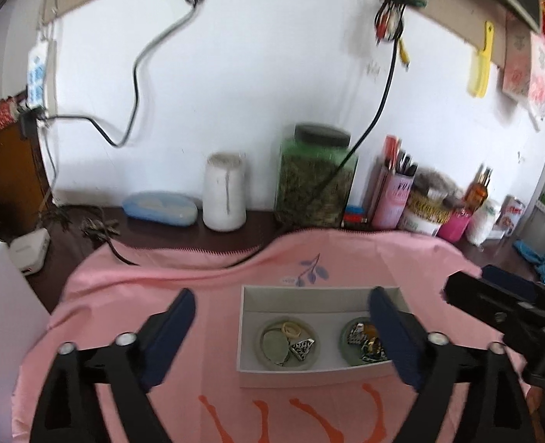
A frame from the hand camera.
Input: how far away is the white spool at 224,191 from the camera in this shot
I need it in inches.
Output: 13.7 in
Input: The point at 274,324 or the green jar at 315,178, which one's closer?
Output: the point at 274,324
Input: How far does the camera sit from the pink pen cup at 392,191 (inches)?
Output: 14.9 in
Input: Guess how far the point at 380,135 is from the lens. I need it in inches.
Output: 15.0 in
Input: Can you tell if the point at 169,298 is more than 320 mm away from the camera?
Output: no
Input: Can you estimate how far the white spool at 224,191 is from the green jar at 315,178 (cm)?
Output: 13.5 cm
